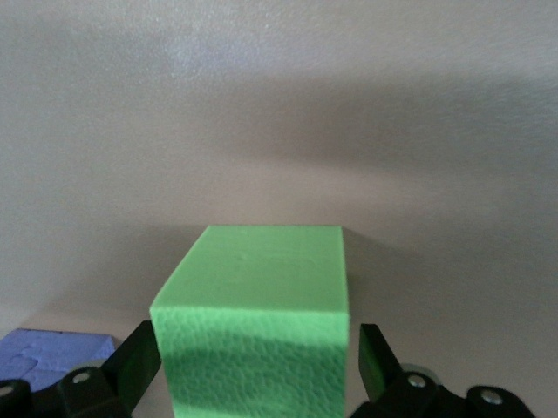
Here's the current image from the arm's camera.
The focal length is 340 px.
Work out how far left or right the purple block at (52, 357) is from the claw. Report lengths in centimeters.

11.1 cm to the left

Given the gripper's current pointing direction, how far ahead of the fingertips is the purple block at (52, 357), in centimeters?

1.1 cm

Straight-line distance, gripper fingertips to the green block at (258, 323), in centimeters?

7.2 cm

